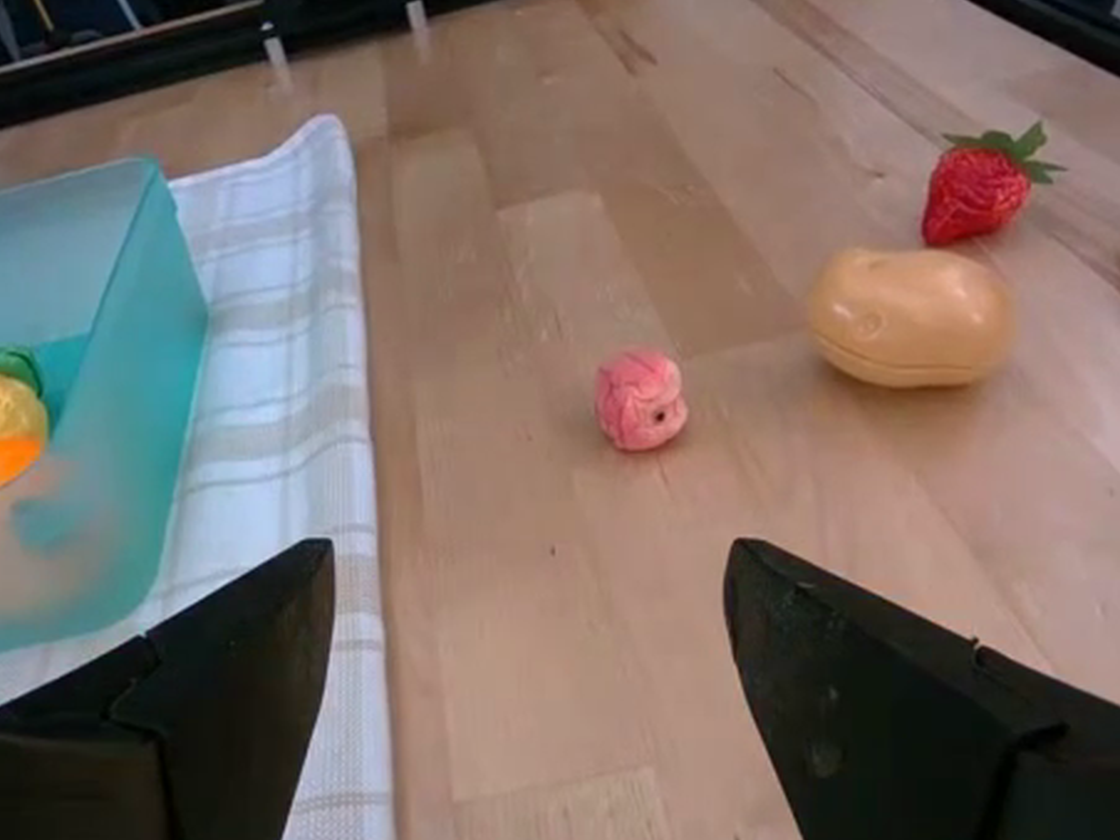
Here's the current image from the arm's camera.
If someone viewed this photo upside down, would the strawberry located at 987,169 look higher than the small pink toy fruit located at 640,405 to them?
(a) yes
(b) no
b
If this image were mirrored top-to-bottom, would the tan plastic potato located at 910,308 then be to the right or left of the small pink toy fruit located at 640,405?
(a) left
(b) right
b
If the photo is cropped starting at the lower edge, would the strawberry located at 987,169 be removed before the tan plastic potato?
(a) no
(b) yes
a
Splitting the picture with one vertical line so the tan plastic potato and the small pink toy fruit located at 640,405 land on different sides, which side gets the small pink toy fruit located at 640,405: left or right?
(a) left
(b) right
a
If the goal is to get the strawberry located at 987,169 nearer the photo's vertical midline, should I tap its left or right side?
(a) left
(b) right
b
